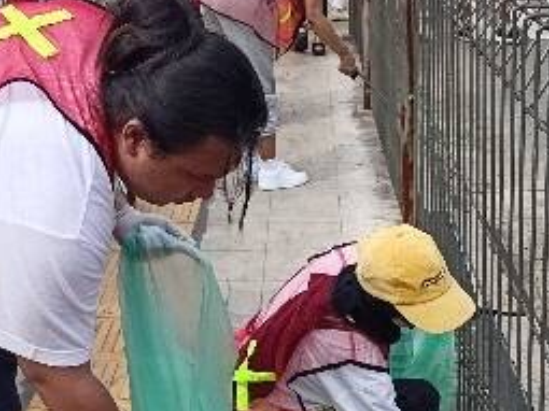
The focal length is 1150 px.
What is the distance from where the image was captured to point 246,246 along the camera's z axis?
16.6 feet

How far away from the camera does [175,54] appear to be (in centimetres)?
172

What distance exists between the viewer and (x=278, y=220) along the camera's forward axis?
17.5ft

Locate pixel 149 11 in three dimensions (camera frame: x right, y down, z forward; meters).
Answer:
(-0.18, -0.29, 1.78)

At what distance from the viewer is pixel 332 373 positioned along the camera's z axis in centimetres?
279

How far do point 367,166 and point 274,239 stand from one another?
115 cm

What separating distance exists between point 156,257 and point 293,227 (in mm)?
2979

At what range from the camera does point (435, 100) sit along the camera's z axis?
3.48 metres

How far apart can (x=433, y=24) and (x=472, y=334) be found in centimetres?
95

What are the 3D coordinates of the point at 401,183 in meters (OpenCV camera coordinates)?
(0.51, -0.09, 4.63)

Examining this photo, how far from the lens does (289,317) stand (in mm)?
2886

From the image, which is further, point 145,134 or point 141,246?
point 141,246

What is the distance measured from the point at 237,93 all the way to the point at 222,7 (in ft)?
11.1

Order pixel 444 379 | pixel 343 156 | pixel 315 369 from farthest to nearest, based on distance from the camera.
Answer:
pixel 343 156
pixel 444 379
pixel 315 369

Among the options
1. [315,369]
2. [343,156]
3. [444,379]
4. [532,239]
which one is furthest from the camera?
[343,156]

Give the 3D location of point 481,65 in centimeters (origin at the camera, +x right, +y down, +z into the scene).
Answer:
(47, -32, 259)

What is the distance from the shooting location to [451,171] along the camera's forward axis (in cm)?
325

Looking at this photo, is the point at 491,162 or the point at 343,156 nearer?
the point at 491,162

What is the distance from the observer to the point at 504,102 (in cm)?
234

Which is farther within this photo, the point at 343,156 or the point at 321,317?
the point at 343,156

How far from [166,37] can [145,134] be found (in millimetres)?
147

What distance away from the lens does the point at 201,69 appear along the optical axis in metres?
1.69

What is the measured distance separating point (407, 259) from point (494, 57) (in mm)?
527
